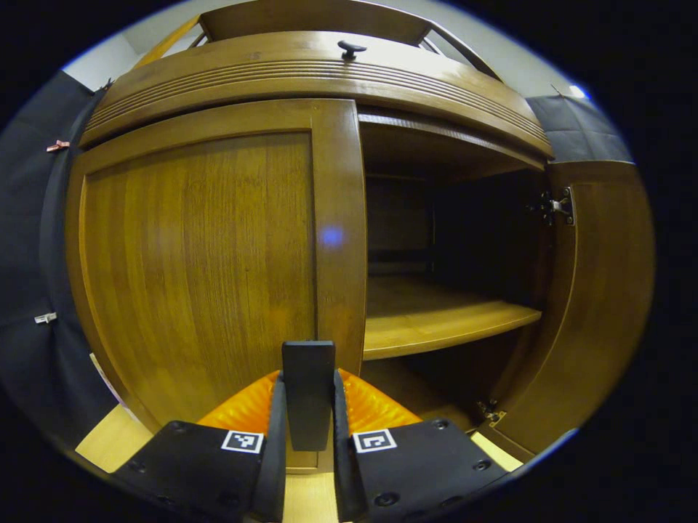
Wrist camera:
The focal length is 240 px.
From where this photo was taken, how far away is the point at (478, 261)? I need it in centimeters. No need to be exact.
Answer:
In this image, the depth of the point at (478, 261) is roughly 38cm.
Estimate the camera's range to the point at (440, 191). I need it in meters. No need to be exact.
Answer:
The point at (440, 191) sits 0.48m from the camera.
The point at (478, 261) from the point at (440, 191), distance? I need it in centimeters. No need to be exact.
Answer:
The direct distance between the point at (478, 261) and the point at (440, 191) works out to 20cm.
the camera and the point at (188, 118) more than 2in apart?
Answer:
Yes.
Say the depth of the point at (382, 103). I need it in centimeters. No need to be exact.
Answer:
From the lens, the point at (382, 103) is about 15cm away.
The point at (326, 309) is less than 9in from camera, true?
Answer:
Yes.
